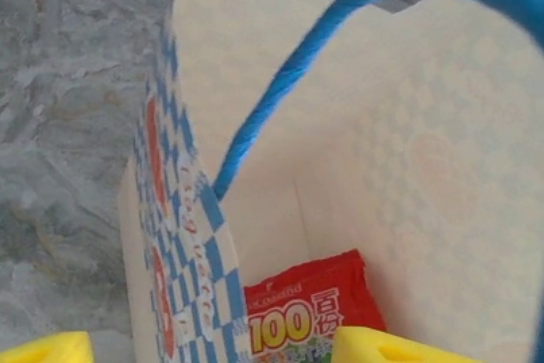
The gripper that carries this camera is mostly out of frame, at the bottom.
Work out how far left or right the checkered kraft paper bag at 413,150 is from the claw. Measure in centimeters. About 11.7 cm to the right, I think.
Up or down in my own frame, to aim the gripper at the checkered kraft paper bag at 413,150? Go down.
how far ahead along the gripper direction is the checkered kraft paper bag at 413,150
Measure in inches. About 8.2 in.
